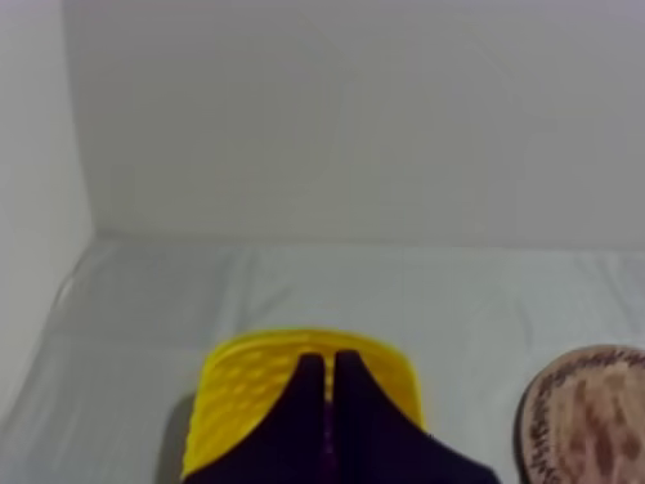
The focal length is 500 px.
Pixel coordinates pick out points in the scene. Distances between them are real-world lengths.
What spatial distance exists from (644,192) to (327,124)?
1.792 feet

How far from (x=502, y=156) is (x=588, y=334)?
283mm

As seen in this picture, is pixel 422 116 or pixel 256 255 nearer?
pixel 422 116

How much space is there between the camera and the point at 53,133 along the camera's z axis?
0.58 m

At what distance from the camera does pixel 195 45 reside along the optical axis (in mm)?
601

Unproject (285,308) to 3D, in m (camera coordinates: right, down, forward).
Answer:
(-0.048, 0.085, 0.634)

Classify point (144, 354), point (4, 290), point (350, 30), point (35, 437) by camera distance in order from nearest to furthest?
point (35, 437) → point (4, 290) → point (144, 354) → point (350, 30)

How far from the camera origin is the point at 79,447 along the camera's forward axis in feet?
1.44

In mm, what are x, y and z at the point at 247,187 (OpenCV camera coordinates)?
(-107, -78, 707)

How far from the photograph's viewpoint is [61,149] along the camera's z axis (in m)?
0.61

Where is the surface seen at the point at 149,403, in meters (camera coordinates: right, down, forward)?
(-0.186, 0.174, 0.496)

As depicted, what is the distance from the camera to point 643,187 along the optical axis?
0.71m

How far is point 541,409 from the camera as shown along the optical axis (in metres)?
0.50

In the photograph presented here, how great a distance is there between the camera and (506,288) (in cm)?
68.4

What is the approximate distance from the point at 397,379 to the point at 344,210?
1.126 ft

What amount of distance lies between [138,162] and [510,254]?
58.4 centimetres

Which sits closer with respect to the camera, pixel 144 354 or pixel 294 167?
pixel 144 354

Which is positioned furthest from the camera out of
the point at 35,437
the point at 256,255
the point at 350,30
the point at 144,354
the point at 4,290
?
the point at 256,255

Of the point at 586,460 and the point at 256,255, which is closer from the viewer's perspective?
the point at 586,460

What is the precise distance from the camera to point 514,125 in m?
0.66

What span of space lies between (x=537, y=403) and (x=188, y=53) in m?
0.61

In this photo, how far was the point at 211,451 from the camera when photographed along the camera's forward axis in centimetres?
39.1

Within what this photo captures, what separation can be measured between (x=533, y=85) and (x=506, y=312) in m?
0.32
